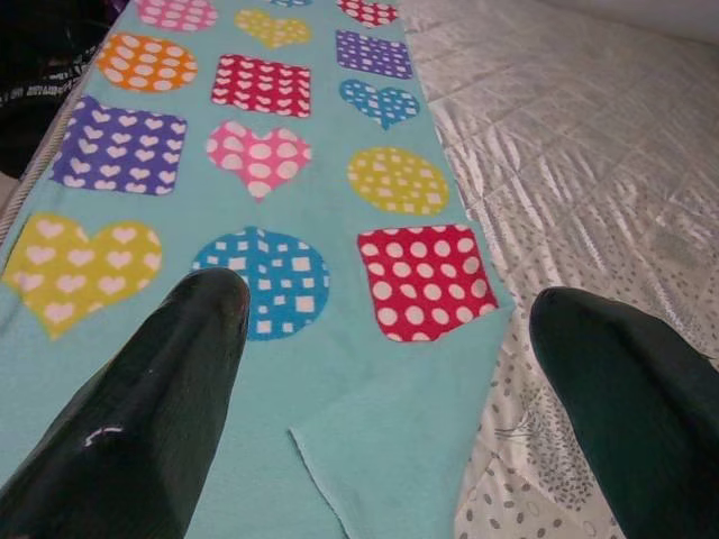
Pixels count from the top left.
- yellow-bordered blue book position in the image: not found
- blanket pixel: (371, 449)
